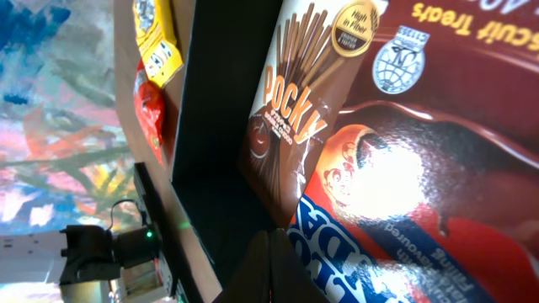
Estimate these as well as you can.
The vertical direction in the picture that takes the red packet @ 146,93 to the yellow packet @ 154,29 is up.
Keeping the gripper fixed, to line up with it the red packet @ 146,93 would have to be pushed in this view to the right.
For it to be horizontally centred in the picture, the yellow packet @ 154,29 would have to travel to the right.
